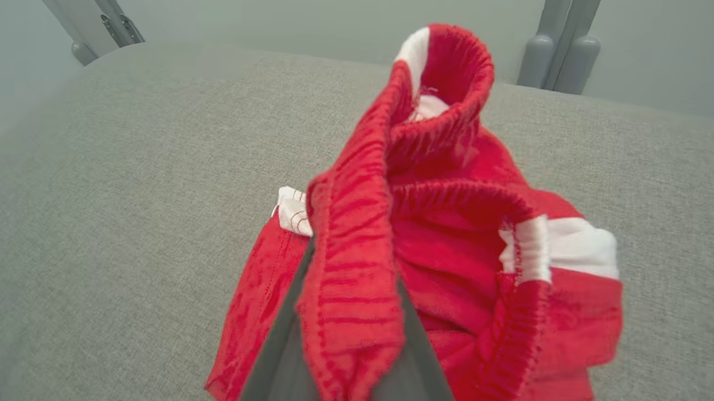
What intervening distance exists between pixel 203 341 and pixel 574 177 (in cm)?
26.0

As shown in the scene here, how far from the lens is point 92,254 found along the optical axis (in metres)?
0.251

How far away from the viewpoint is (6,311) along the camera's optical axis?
235 mm

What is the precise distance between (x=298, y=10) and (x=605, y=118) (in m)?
0.488

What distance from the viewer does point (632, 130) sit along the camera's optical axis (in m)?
0.265

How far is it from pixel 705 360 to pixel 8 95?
37.53 inches

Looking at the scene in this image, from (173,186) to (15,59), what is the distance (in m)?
0.626

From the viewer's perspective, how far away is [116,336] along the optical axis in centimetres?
21.4

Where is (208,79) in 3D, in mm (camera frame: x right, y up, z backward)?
(-161, 131, -367)

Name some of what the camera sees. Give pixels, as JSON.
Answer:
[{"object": "elastic waistband", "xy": [351, 297]}]

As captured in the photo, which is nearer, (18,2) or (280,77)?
(280,77)

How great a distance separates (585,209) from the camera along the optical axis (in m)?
0.224

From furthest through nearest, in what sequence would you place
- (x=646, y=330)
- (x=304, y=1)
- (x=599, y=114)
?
(x=304, y=1) → (x=599, y=114) → (x=646, y=330)

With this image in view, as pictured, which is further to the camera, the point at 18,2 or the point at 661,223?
the point at 18,2

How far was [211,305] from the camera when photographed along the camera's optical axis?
21.7 centimetres

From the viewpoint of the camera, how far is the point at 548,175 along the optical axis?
24.2 centimetres

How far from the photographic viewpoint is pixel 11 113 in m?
0.591

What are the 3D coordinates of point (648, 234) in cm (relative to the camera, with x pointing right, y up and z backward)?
(17.0, -2.0, -21.1)
